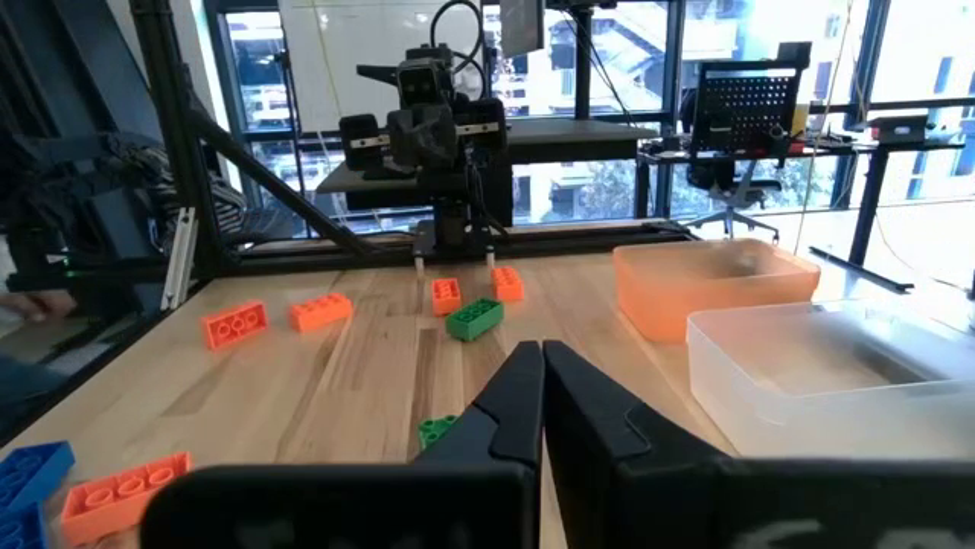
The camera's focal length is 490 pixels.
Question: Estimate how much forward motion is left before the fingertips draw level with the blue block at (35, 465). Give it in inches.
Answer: Approximately 6.3 inches

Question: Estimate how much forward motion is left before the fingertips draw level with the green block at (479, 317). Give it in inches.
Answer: Approximately 14.8 inches

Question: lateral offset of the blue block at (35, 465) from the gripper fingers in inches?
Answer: 12.4 inches to the left

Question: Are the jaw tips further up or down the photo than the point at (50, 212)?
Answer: Down

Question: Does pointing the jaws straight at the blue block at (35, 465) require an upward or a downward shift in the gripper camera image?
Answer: Down

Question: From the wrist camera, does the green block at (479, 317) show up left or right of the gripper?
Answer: Left

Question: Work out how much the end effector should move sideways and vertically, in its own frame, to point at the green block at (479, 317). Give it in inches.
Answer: 1.2 inches to the left and 6.7 inches down

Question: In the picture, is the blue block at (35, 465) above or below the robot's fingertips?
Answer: Below

